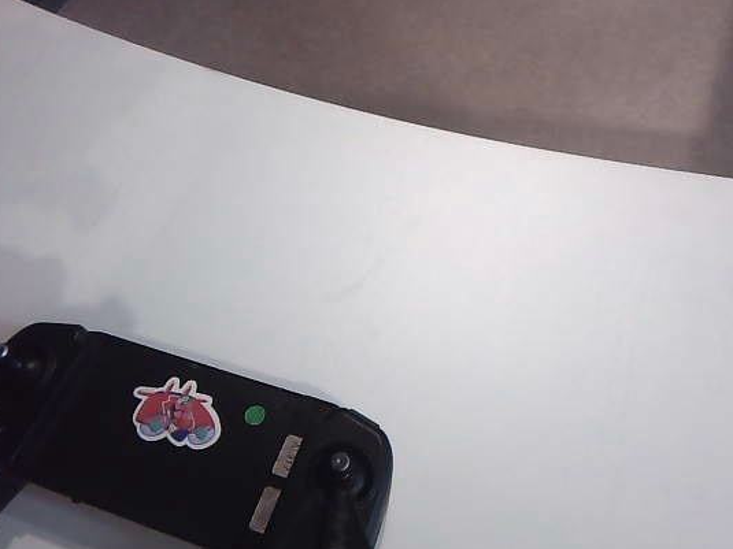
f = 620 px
From where this photo was taken, how far away is the spot at <613, 237>? Measure in cm. Just the number. 36.8
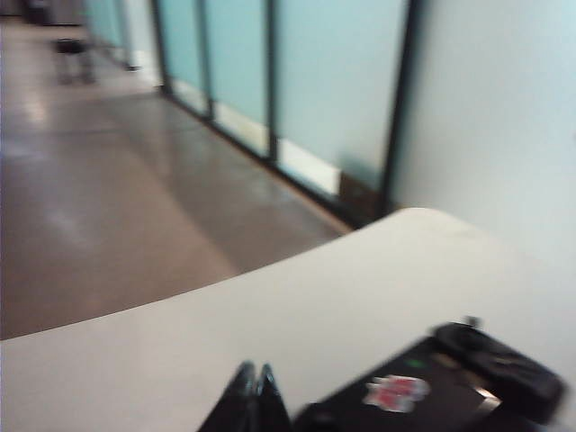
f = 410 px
From where this photo was taken, how far away is the remote control at <506, 367>? Measure in cm. Just the number. 33.3
